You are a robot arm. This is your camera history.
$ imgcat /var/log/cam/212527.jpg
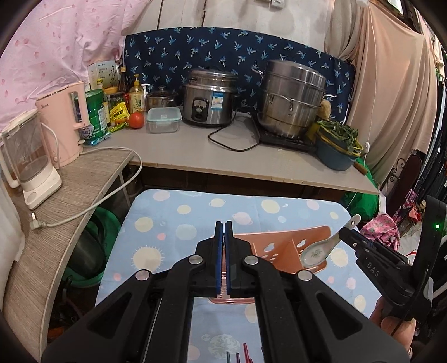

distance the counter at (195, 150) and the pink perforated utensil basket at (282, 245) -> 44.0 cm.
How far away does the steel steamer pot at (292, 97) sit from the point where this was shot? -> 57.1 cm.
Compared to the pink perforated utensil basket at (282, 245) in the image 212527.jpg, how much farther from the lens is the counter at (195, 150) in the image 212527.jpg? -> 33.9 cm.
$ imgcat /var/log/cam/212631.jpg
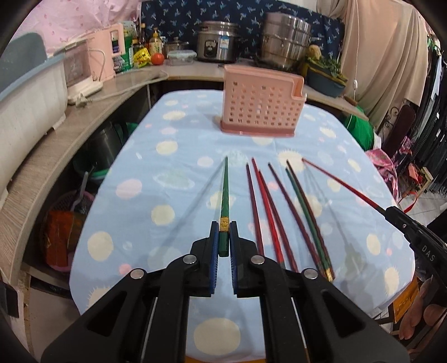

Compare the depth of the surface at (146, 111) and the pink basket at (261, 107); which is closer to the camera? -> The pink basket at (261, 107).
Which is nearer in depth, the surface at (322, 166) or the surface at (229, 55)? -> The surface at (322, 166).
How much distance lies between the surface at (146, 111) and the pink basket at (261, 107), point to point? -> 57.4 cm.
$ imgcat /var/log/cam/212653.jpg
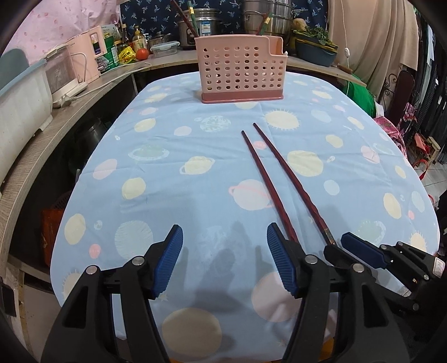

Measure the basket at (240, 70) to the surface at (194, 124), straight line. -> 14.5 cm.
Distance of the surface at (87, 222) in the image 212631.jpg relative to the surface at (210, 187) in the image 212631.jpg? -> 21.7 cm.
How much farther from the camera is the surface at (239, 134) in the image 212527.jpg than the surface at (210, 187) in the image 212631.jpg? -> 47.8 cm.
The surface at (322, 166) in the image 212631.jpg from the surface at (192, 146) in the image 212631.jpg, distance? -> 28.2 cm.
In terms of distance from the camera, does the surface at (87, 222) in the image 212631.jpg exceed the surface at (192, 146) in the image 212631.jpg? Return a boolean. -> False
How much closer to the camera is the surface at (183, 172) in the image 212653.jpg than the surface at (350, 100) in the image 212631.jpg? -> 51.9 cm.
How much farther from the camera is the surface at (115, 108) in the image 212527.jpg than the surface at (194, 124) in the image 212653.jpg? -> 37.5 cm.
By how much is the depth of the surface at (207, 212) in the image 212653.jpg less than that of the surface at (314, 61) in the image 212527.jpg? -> 55.6 cm.
